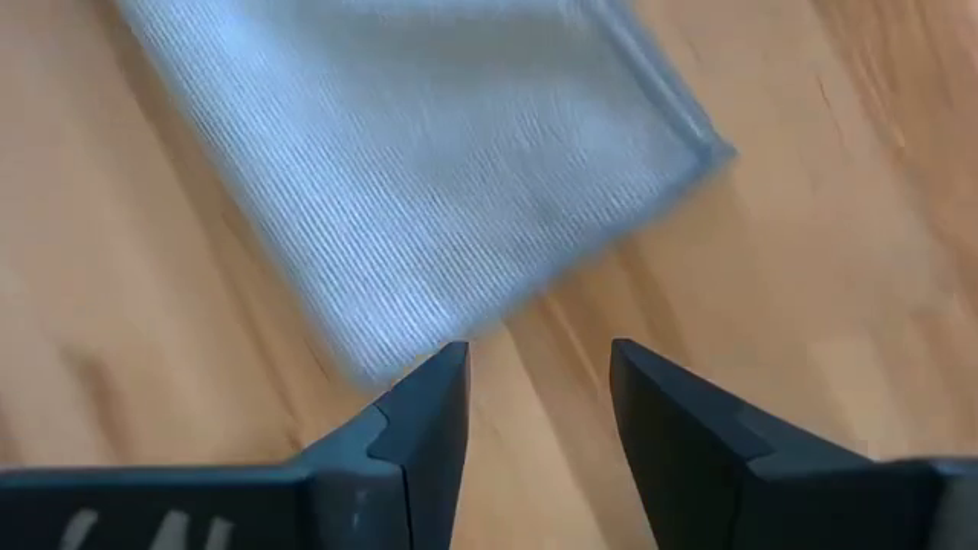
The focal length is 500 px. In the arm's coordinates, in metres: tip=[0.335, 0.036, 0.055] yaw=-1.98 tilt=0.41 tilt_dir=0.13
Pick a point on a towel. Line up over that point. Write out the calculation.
Towel: pixel (457, 168)
Spot straight below the gripper: (569, 331)
Gap right in the image ~ -0.039 m
Gap up in the image ~ 0.056 m
Image right, in the arm's axes = (cos(yaw), sin(yaw)) = (cos(-1.98), sin(-1.98)) = (-0.398, -0.917)
Image up, in the arm's axes = (-sin(yaw), cos(yaw)) = (0.917, -0.398)
Move = gap right * image right + gap up * image up = -0.039 * (-0.398, -0.917) + 0.056 * (0.917, -0.398) = (0.067, 0.013) m
New position = tip + move = (0.335, 0.036) + (0.067, 0.013) = (0.402, 0.049) m
Length of the move = sqrt(0.067**2 + 0.013**2) = 0.068 m
Already lined up (within 0.02 m)? 0.068 >= 0.02, so no
